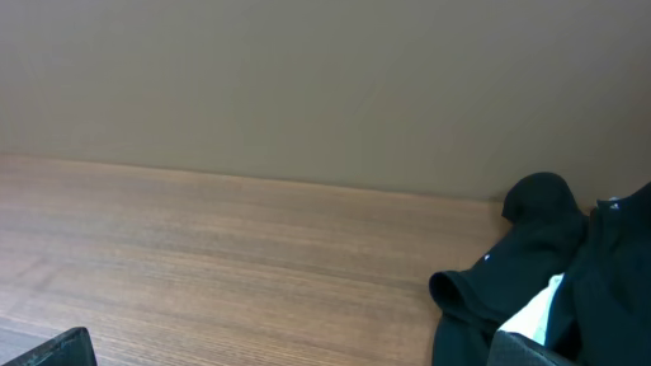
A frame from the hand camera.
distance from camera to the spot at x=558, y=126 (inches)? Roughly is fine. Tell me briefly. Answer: I'd estimate 21 inches.
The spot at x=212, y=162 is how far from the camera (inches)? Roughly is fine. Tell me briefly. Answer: I'd say 27 inches.
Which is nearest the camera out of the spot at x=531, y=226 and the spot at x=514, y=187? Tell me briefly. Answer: The spot at x=531, y=226 is nearer.
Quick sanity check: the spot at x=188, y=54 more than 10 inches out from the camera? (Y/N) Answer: Y.
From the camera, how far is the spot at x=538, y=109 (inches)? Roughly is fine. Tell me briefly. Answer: The depth is 21 inches.
